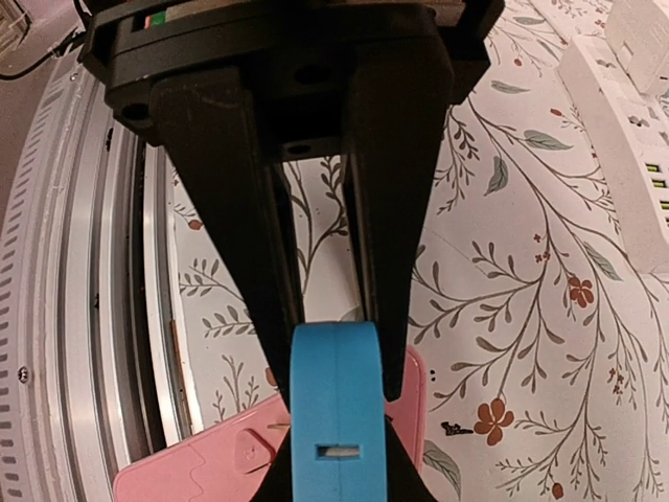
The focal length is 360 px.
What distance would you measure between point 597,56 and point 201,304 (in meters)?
0.27

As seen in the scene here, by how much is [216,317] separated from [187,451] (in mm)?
64

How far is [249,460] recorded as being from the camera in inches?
4.03

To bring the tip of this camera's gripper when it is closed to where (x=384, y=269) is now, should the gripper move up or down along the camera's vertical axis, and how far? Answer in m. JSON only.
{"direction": "up", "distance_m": 0.049}

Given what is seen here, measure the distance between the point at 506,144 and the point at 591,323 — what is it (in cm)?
10.4

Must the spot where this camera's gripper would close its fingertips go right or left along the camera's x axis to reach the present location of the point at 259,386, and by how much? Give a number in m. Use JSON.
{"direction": "left", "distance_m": 0.034}

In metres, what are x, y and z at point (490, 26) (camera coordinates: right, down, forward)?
(0.039, -0.056, 0.072)

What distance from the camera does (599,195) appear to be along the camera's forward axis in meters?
0.16

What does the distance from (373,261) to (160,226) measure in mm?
153

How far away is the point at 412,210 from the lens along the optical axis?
2.70 inches

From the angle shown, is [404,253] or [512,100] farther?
[512,100]

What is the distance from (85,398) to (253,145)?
0.570 feet

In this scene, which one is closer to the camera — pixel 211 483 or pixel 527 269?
pixel 211 483

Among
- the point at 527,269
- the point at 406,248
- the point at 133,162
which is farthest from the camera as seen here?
the point at 133,162

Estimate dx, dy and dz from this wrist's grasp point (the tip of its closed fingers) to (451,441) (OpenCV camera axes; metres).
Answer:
(0.045, 0.025, 0.032)

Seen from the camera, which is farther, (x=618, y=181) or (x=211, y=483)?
(x=618, y=181)

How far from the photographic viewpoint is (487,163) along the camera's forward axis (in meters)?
0.17

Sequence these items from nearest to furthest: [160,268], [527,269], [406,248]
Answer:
1. [406,248]
2. [527,269]
3. [160,268]

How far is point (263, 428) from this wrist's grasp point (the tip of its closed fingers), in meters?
0.03

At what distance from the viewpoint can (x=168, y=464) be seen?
105mm

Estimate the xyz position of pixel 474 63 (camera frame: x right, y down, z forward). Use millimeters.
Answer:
(36, -49, 80)

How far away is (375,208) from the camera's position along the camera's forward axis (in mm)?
68

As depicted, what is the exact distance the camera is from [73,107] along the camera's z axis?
239mm

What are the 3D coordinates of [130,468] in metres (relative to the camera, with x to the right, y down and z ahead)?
(-0.080, 0.085, 0.105)

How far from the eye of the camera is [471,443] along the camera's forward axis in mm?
123

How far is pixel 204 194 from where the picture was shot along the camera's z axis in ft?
0.21

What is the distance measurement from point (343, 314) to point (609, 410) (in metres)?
0.13
